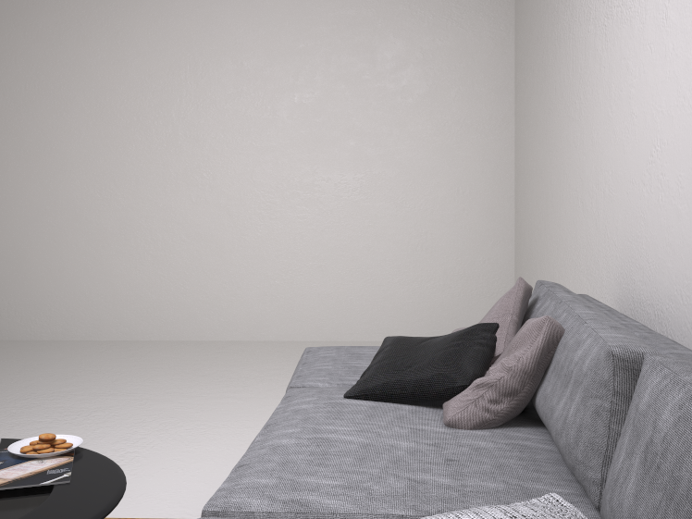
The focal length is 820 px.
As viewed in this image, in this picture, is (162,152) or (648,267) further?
(162,152)

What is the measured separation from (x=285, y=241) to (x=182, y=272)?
85cm

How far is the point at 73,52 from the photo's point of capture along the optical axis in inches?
254

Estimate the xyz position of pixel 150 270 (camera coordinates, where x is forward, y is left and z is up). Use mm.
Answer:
(6512, 1533, -85)

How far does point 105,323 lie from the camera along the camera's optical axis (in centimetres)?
657

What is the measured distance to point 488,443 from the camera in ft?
6.60

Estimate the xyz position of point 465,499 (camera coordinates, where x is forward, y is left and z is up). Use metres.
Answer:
(1.68, -0.25, -0.49)

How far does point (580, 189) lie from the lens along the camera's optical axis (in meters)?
3.61

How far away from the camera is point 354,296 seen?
20.9 ft

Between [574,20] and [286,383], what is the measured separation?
2.59 meters

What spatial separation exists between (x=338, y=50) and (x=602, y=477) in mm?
5139

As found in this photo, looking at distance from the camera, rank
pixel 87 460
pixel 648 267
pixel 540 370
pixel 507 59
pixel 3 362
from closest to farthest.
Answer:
1. pixel 87 460
2. pixel 540 370
3. pixel 648 267
4. pixel 3 362
5. pixel 507 59

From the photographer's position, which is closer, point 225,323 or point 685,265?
point 685,265

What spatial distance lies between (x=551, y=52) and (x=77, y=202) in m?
3.94

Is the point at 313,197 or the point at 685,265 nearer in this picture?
the point at 685,265

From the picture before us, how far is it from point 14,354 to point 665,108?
504cm

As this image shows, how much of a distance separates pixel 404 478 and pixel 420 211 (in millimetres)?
4612

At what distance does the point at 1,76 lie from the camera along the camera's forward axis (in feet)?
21.4

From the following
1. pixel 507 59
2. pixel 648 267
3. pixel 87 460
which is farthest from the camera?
pixel 507 59

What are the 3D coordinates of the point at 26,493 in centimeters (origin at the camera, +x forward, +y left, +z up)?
(175, 66, -49)

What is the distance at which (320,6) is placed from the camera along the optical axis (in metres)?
6.26

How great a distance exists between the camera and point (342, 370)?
112 inches

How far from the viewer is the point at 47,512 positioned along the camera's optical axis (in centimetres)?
161
